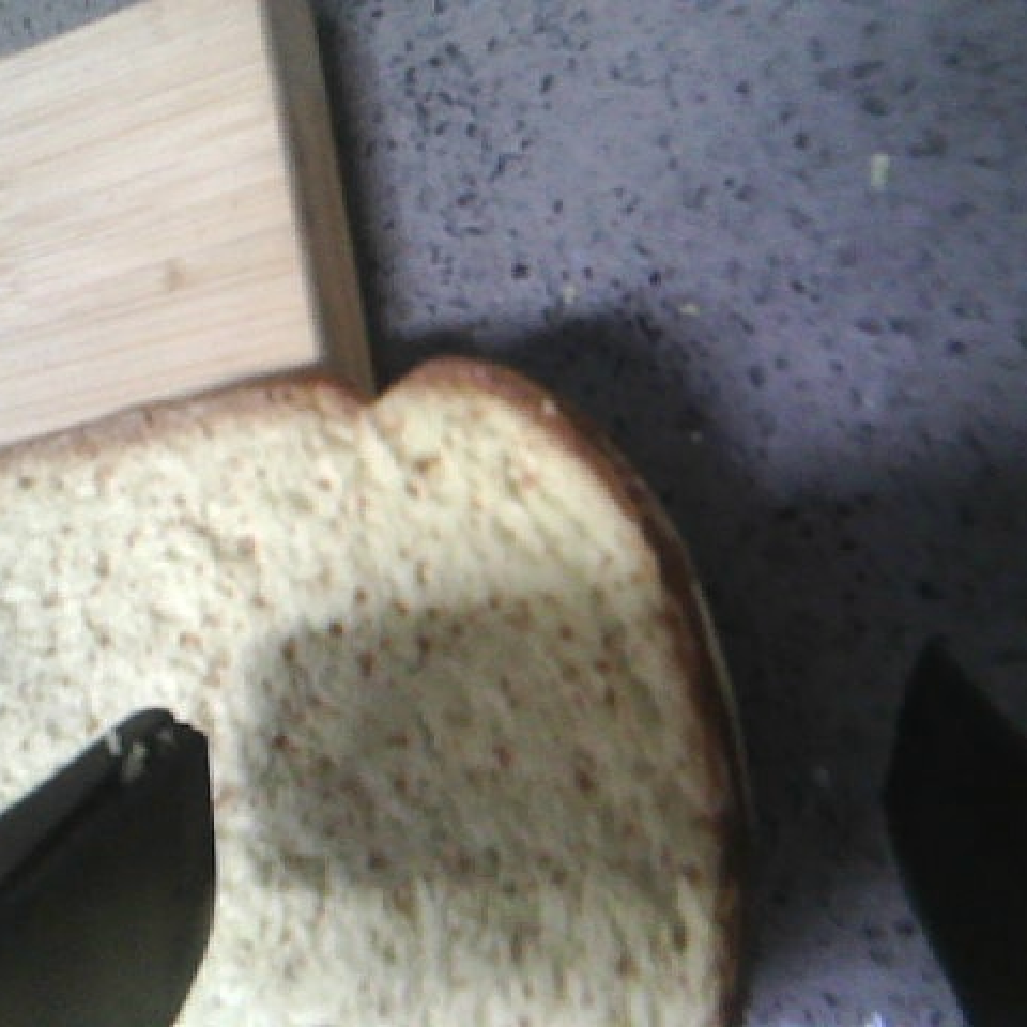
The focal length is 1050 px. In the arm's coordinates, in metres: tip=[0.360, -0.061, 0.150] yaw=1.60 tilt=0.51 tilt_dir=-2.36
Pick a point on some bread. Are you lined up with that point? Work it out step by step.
Bread: pixel (422, 610)
Spot straight below the gripper: (583, 751)
Gap right in the picture: about -0.021 m
Gap up in the picture: about 0.017 m
Picture right, in the arm's axes = (cos(yaw), sin(yaw)) = (cos(1.60), sin(1.60)) = (-0.029, 1.000)
Picture up, in the arm's axes = (-sin(yaw), cos(yaw)) = (-1.000, -0.029)
Move = gap right * picture right + gap up * picture up = -0.021 * (-0.029, 1.000) + 0.017 * (-1.000, -0.029) = (-0.016, -0.021) m
Target = tip + move = (0.360, -0.061) + (-0.016, -0.021) = (0.344, -0.082) m
Length of the move = sqrt((-0.016)^2 + (-0.021)^2) = 0.026 m
Lined up (within 0.02 m)? 0.026 >= 0.02, so no
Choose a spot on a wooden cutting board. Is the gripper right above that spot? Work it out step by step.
Wooden cutting board: pixel (97, 225)
Spot straight below the gripper: (583, 751)
Gap right in the picture: about -0.084 m
Gap up in the picture: about 0.075 m
Picture right, in the arm's axes = (cos(yaw), sin(yaw)) = (cos(1.60), sin(1.60)) = (-0.029, 1.000)
Picture up, in the arm's axes = (-sin(yaw), cos(yaw)) = (-1.000, -0.029)
Move = gap right * picture right + gap up * picture up = -0.084 * (-0.029, 1.000) + 0.075 * (-1.000, -0.029) = (-0.073, -0.086) m
Target = tip + move = (0.360, -0.061) + (-0.073, -0.086) = (0.287, -0.147) m
Length of the move = sqrt((-0.073)^2 + (-0.086)^2) = 0.113 m
Lined up (within 0.02 m)? 0.113 >= 0.02, so no
